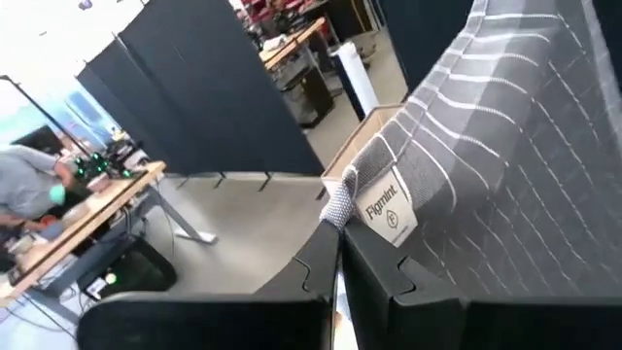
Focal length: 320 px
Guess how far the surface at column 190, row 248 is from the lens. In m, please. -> Roughly 2.857 metres.
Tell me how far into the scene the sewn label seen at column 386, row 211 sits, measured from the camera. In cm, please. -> The depth is 11.3 centimetres.
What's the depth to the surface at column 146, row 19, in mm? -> The camera is 2302 millimetres from the surface at column 146, row 19.
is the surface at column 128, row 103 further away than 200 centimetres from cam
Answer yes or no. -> Yes.
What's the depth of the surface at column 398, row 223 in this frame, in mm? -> Looks like 116 millimetres.
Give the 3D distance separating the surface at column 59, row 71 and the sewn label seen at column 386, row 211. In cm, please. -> Looks like 433.6 centimetres.
